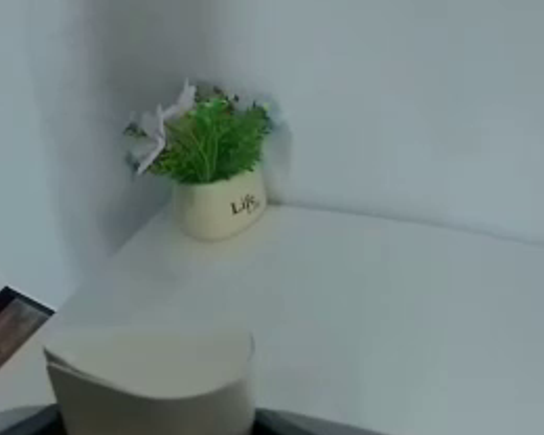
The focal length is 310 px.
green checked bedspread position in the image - Not in the image.
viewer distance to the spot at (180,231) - 409 millimetres.
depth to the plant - 342 millimetres.
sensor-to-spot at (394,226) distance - 398 millimetres.
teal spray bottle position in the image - No teal spray bottle visible.
